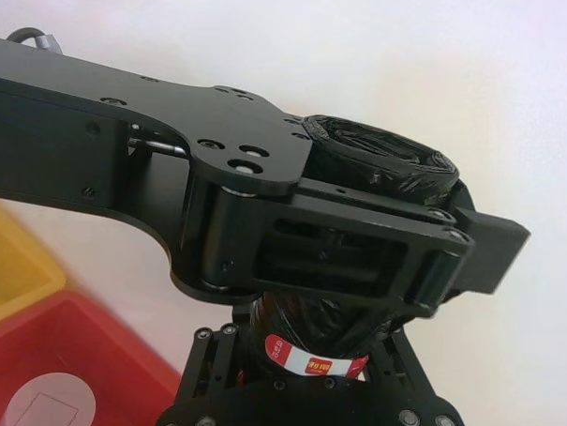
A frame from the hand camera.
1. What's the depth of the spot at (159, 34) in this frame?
24.0 centimeters
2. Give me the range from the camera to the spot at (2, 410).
26.2 centimeters
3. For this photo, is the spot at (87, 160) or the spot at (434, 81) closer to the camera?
the spot at (87, 160)
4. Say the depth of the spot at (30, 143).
6.8 centimeters
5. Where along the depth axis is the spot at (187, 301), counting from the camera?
29.4 centimeters
